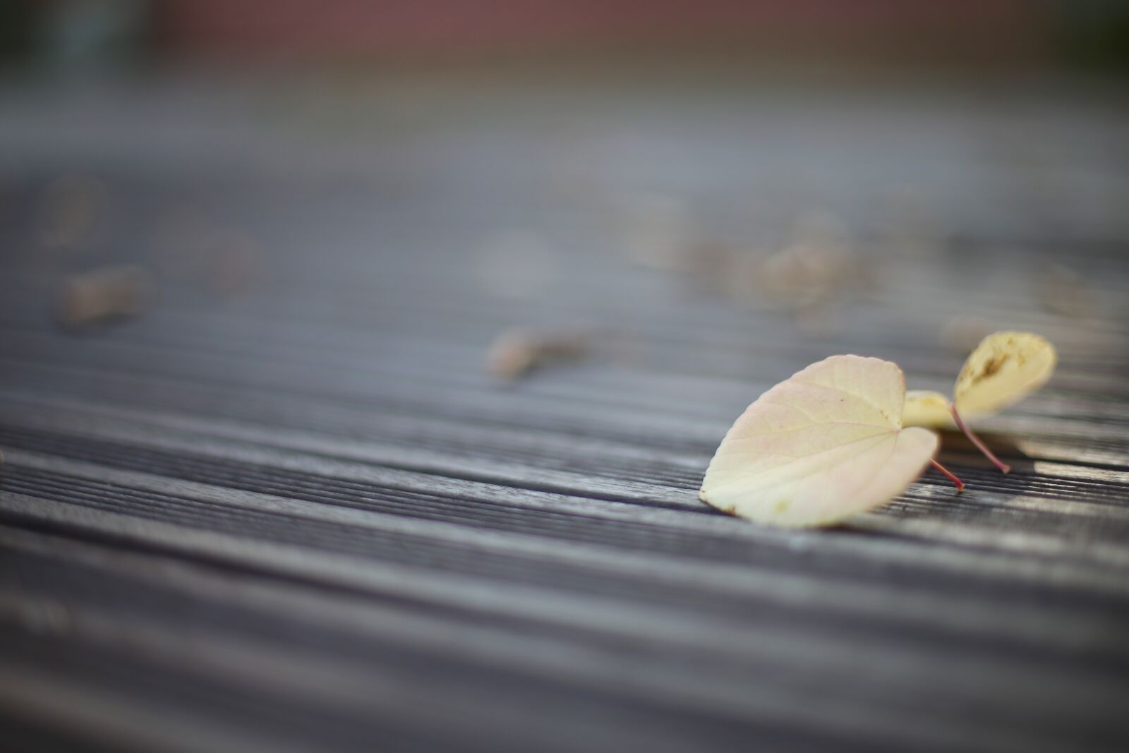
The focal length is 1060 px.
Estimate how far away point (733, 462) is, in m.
0.259
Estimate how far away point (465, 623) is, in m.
0.230
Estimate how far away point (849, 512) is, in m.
0.246
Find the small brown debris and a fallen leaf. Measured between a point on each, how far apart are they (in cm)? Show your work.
Small brown debris: at (532, 351), depth ≈ 41.1 cm
Fallen leaf: at (818, 446), depth ≈ 25.6 cm
Offset across the image ≈ 7.8 cm
Depth offset = 41.1 - 25.6 = 15.5 cm
Straight-line distance = sqrt(offset across the image^2 + depth offset^2) = sqrt(7.8^2 + 15.5^2) = 17.4 cm
